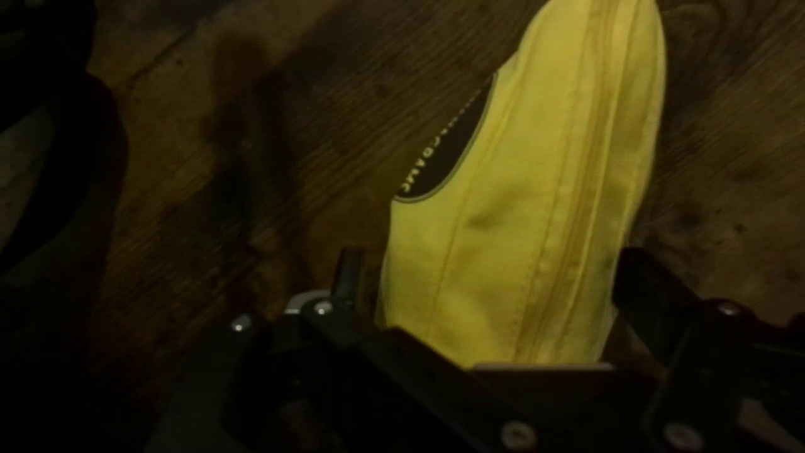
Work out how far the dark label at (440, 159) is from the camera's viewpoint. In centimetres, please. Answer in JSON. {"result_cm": 15.1}
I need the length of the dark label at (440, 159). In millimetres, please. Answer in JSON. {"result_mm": 43}
